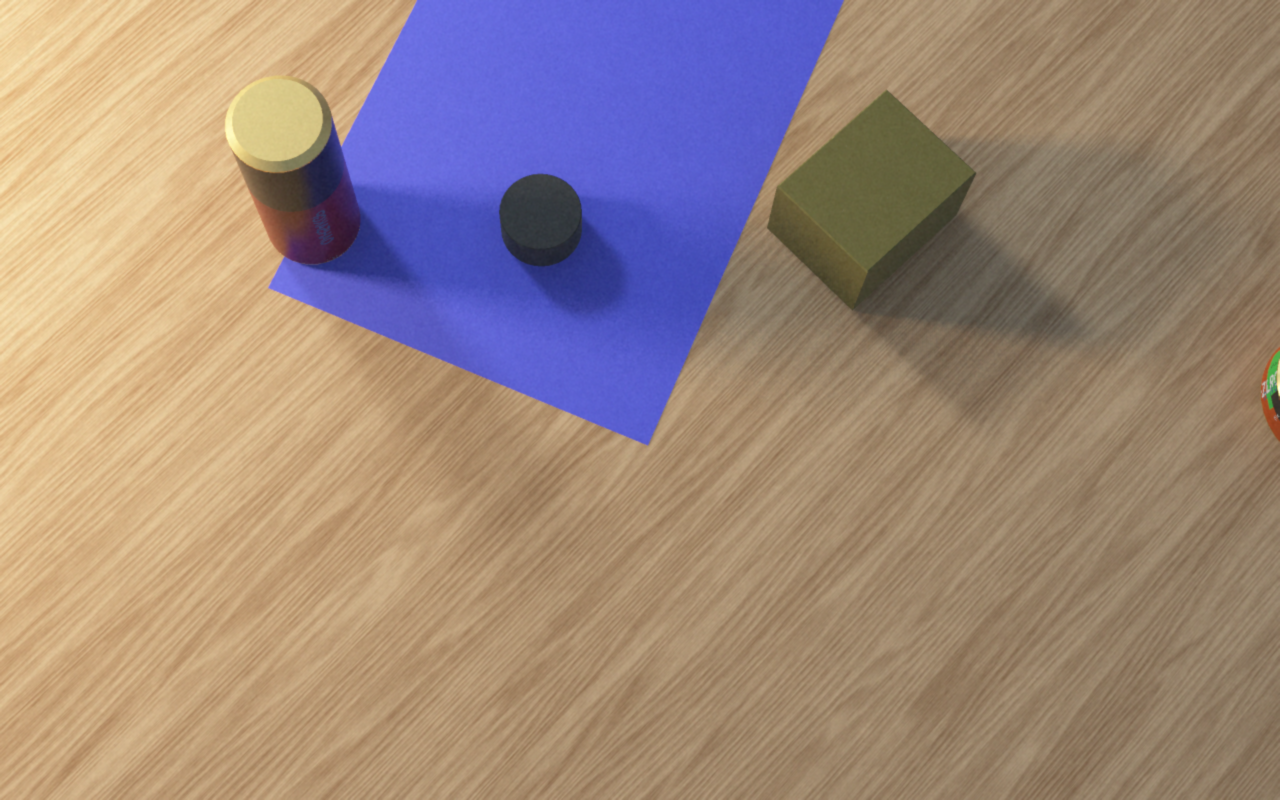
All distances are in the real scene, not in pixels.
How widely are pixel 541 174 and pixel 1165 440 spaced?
1.234 feet

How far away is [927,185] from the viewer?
101.6 centimetres

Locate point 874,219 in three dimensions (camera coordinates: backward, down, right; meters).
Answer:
(-1.009, -0.097, 0.126)

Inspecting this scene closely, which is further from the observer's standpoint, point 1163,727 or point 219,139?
point 219,139

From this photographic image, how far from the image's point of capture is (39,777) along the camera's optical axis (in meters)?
0.969

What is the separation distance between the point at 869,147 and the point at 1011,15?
6.38 inches

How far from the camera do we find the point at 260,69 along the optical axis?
1.092 metres

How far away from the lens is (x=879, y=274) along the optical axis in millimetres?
1033

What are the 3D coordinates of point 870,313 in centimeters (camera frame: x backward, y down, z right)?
(-105.8, -4.9, 13.0)

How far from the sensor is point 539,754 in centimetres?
98.0

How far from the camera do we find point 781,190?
101.4cm

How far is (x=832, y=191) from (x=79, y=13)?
454 mm

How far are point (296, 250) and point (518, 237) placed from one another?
0.400 ft

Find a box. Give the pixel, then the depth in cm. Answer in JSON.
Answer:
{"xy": [869, 199], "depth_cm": 101.3}

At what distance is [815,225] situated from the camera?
101.1 cm

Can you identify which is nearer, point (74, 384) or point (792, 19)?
point (74, 384)

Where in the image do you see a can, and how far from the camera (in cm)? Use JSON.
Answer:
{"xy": [294, 168], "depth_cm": 93.3}

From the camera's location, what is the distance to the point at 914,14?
111.4cm

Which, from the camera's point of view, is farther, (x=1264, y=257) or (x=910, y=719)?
(x=1264, y=257)
